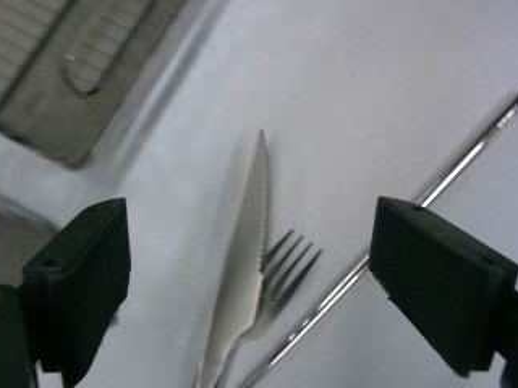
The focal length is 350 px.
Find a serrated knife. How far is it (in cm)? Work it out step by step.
Location: (242, 278)
Edge pixels: (227, 258), (260, 267)
Size in the image = sqrt((260 - 227)^2 + (267 - 258)^2) = 34 px
Real size: about 1.7 cm
Distance = focal length * real size / size in the image = 350 * 1.7 / 34 = 17.5 cm
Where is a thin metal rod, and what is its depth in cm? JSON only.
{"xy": [343, 285], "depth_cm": 18.1}
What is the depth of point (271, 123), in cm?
20.0
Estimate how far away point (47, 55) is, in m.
0.13
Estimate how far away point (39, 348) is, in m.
0.07
